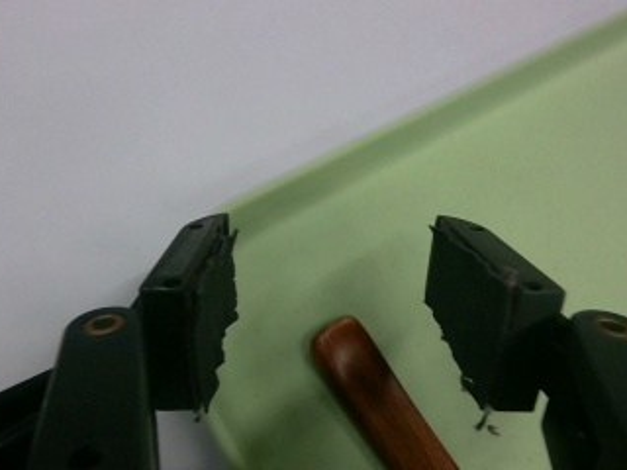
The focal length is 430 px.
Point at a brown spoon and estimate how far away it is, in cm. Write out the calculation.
Position in the image: (357, 373)
Edge pixels: (355, 421), (403, 390)
Size in the image = sqrt((403 - 355)**2 + (421 - 390)**2) = 57 px
Real size ~ 1.5 cm
Distance = focal length * real size / size in the image = 430 * 1.5 / 57 = 11.3 cm
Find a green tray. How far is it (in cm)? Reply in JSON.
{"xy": [559, 157], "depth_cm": 15.2}
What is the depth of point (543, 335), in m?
0.072
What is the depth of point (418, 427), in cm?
10.6
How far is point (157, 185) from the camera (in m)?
0.143
